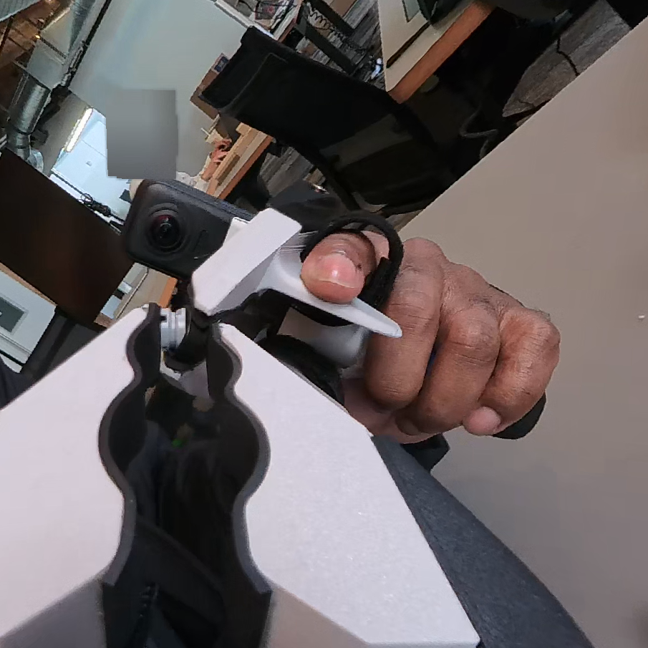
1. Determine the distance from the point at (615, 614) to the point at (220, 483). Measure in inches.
8.8 in
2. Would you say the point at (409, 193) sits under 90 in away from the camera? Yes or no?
yes
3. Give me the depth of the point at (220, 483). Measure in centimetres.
38.4 cm
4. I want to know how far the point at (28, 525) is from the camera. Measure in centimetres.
6.8 cm
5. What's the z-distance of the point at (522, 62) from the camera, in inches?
59.2 in
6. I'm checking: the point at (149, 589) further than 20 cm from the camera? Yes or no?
yes
